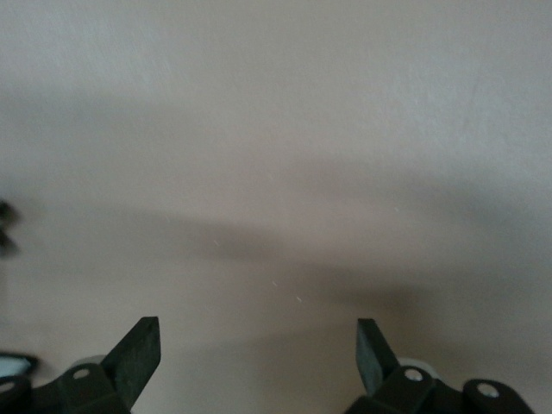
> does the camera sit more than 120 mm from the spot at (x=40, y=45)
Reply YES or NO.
YES.
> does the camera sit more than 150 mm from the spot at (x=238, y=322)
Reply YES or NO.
YES.
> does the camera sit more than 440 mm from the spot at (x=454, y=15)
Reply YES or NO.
NO.
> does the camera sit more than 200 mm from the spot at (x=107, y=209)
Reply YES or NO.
YES.
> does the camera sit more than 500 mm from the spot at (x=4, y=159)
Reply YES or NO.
NO.
